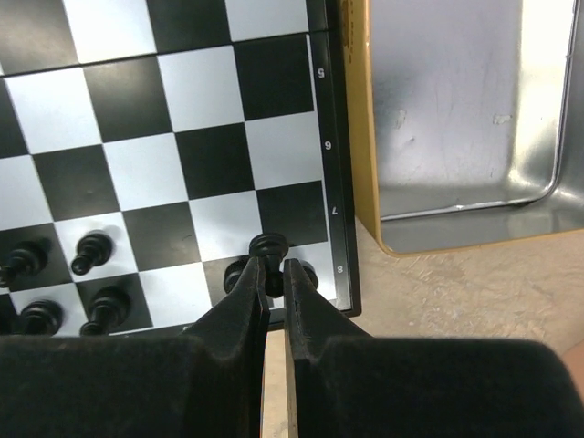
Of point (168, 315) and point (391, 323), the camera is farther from point (391, 323).
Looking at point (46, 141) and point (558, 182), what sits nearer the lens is point (46, 141).
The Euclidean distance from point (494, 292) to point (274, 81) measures eighteen centimetres.
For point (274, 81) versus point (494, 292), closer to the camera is point (274, 81).
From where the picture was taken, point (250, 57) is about seventeen centimetres away.
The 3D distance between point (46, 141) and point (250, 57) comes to ten centimetres.
